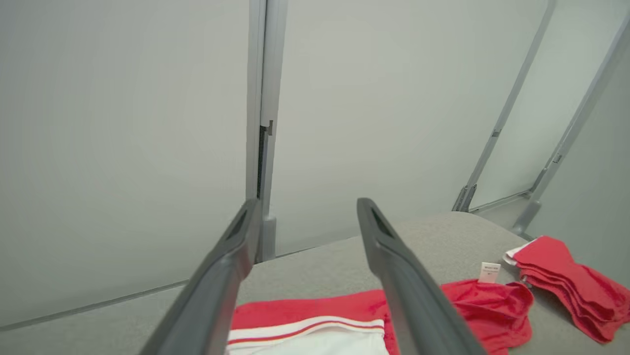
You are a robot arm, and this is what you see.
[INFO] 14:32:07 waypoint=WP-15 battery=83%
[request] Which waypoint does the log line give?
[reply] The log line gives waypoint WP-15.
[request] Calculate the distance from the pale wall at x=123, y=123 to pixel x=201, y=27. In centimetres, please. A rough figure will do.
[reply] ~21 cm.
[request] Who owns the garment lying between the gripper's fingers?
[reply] The photo doesn't show who owns it, so I can't tell.
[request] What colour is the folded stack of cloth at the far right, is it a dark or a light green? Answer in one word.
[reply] Red
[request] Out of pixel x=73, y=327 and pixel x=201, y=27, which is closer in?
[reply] Pixel x=73, y=327.
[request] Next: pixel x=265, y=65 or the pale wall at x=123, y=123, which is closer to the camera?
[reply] The pale wall at x=123, y=123.
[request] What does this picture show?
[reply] Two dark gripper fingers reach over a grey surface with some coloured fabric items on it, in front of plain, pale panels with metal-looking posts.
